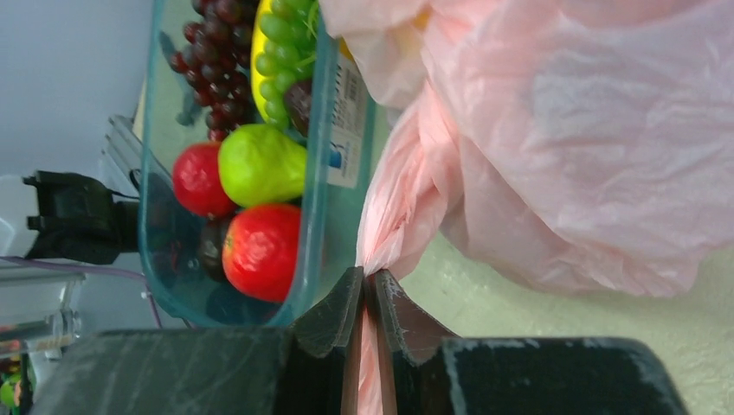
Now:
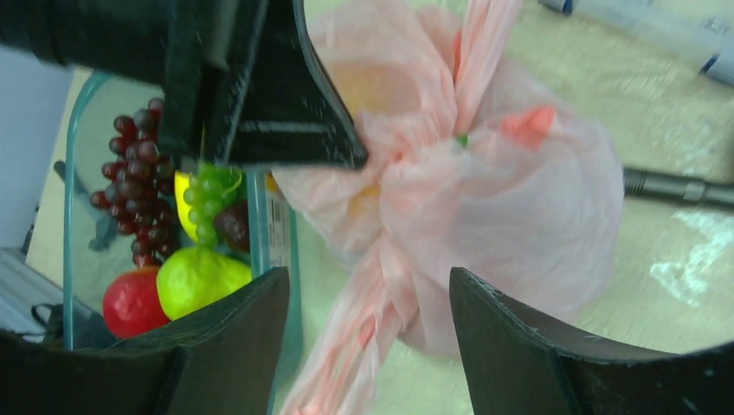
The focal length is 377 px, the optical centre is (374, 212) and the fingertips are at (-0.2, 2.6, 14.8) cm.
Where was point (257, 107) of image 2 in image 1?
out of view
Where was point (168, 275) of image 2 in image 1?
[229, 148]
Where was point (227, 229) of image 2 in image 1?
[295, 104]
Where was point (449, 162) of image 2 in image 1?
out of view
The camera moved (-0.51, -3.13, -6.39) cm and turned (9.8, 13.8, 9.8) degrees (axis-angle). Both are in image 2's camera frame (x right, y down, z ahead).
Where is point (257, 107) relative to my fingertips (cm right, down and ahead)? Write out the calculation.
In image 1: out of view, so can't triangulate
Depth ≈ 16.2 cm
Right of the camera = (x - centre x) × depth / focal length = (257 - 374) × 16.2 / 377 = -5.0 cm
Down from the camera = (y - centre y) × depth / focal length = (107 - 212) × 16.2 / 377 = -4.5 cm
From the fingertips = (right, down, depth) - fingertips = (-5.0, -4.5, 16.2) - (-0.2, 2.6, 14.8) = (-4.8, -7.1, 1.4) cm
Would closing now pinch that exact spot? no
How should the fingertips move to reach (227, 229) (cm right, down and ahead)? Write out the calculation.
In image 1: (295, 104)
Lens distortion: small
Without the rotation = (295, 104) rotated by (-9.8, -13.8, -9.8) degrees = (184, 188)
Disparity in x = 184 - 227 = -43 px
Pixels from centre = 184 - 374 = -190 px
Depth = (focal length × move right - pixels from centre × move ahead) / disparity = (377 × (-0.51) - (-190) × (-6.39)) / (-43) = (-192.27 - 1214.1) / (-43) = -1406.37 / (-43) = 32.7 cm
Right of the camera = (x - centre x) × depth / focal length = (227 - 374) × 32.7 / 377 = -12.8 cm
Down from the camera = (y - centre y) × depth / focal length = (229 - 212) × 32.7 / 377 = 1.5 cm
From the fingertips = (right, down, depth) - fingertips = (-12.8, 1.5, 32.7) - (-0.2, 2.6, 14.8) = (-12.6, -1.1, 17.9) cm
Would closing now pinch that exact spot? no
